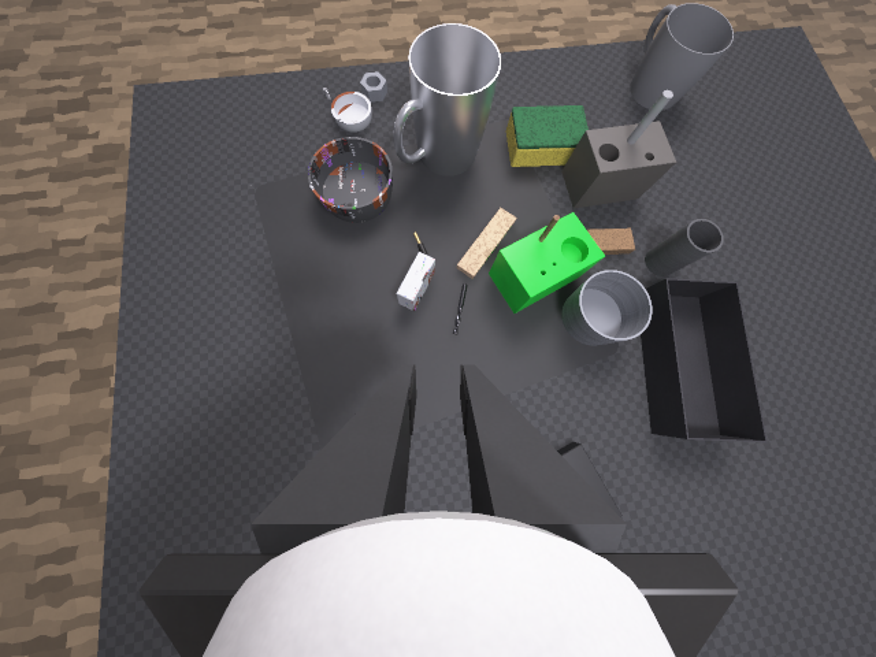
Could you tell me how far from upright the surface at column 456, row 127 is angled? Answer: ~2°
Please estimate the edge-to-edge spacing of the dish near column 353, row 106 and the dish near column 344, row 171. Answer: ~5 centimeters
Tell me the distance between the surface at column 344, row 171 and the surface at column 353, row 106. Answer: ~11 centimeters
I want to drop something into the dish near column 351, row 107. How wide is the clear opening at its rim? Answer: ~5 centimeters
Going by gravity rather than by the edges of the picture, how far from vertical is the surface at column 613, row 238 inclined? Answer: ~90°
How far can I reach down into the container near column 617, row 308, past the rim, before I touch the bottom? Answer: ~5 centimeters
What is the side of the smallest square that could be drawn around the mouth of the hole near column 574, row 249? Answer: ~3 centimeters
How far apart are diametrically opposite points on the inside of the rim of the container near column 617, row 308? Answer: ~8 centimeters
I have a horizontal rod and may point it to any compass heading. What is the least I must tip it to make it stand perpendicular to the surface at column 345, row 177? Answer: ~90°
